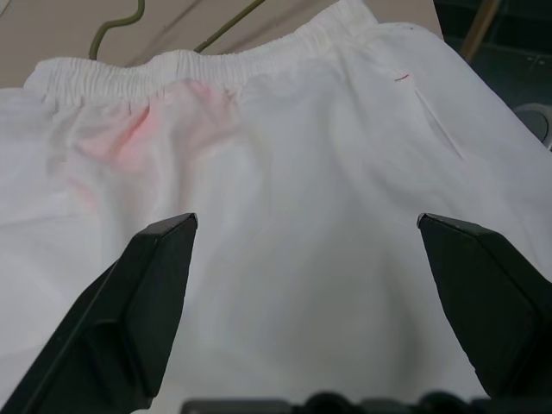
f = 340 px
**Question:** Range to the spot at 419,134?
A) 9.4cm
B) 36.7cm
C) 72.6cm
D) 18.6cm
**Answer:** D

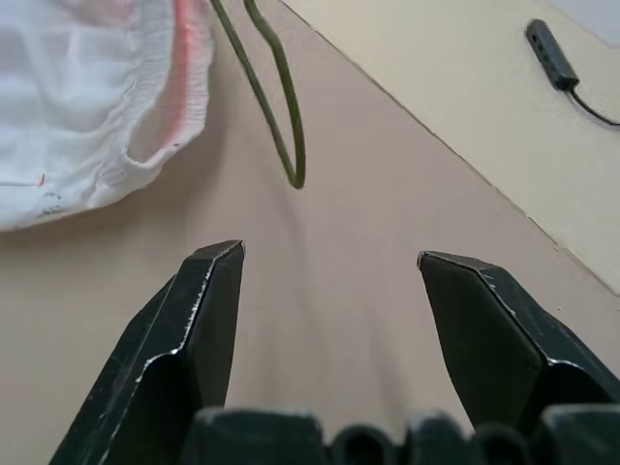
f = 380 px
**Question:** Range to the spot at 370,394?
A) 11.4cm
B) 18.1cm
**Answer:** B

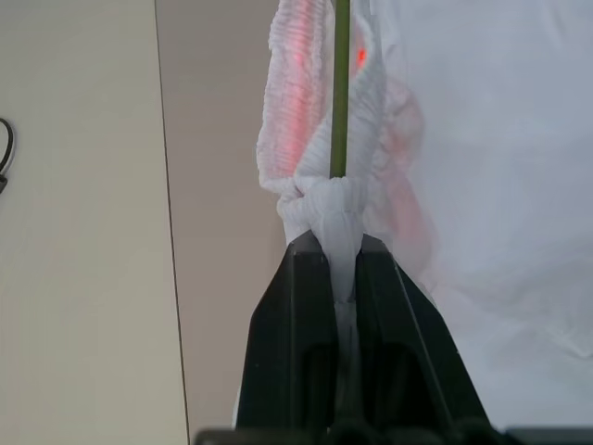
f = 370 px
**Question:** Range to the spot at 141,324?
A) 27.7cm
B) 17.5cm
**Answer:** A

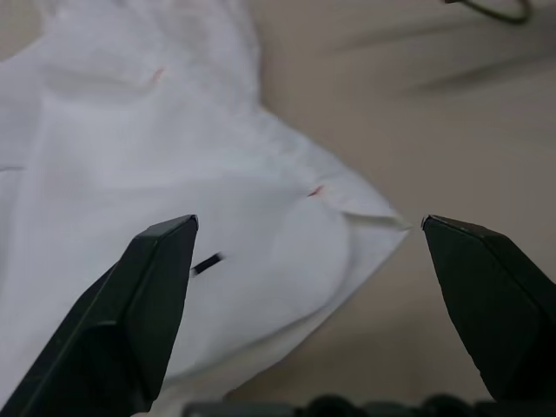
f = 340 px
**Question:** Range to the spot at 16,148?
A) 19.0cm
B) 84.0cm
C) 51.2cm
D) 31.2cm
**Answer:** A

